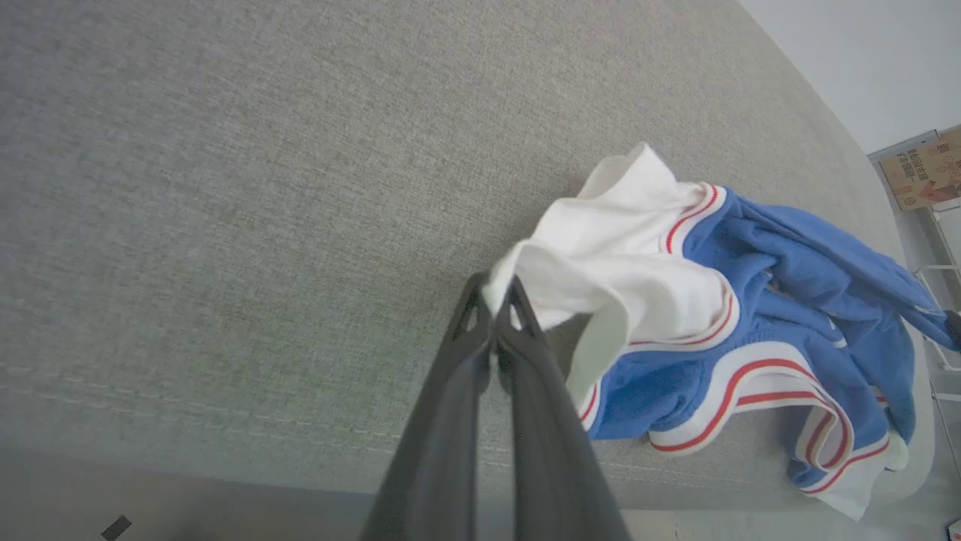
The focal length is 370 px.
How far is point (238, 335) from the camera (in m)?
0.11
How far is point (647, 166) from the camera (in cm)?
14.2
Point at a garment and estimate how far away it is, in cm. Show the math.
Pixel: (748, 306)
Edge pixels: (665, 452), (767, 206)
Span in the image = √((767 - 665)² + (452 - 206)²) = 266 px
True span ≈ 13.3 cm
Depth = focal length × true span / span in the image = 370 × 13.3 / 266 = 18.5 cm
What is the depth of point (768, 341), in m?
0.21
